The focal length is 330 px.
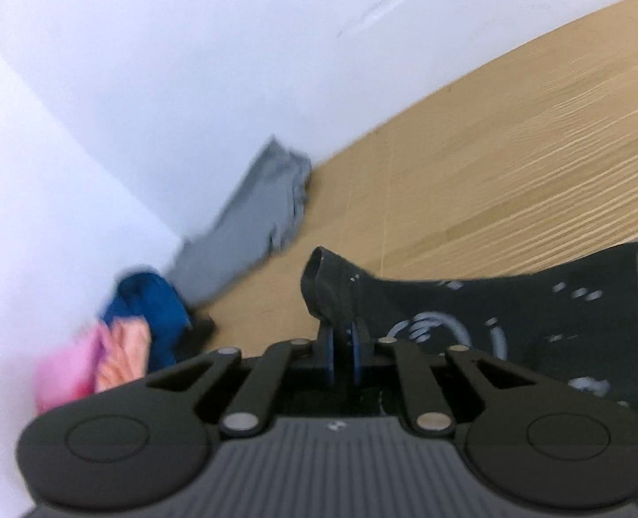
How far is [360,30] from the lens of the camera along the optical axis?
1.287 feet

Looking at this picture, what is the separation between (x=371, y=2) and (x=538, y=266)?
16.35 inches

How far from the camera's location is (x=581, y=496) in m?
0.029

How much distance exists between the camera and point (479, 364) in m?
0.079

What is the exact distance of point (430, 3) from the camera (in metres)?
0.337

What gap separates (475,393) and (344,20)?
49.6 cm

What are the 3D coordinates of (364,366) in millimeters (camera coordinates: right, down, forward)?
(13, 31, 91)

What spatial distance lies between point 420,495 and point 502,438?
22 mm

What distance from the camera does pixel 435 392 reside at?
0.068 metres

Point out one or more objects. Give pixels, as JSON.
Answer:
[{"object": "grey garment", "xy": [258, 222]}]

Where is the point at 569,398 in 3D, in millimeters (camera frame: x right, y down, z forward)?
(58, 32, 55)

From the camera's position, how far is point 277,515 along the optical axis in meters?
0.038

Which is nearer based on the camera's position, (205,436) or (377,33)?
(205,436)

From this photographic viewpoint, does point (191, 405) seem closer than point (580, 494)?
No

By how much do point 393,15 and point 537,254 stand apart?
38.9cm

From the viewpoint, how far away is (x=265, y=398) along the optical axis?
0.225ft

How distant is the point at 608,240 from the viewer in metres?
0.148

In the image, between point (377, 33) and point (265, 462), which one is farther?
point (377, 33)
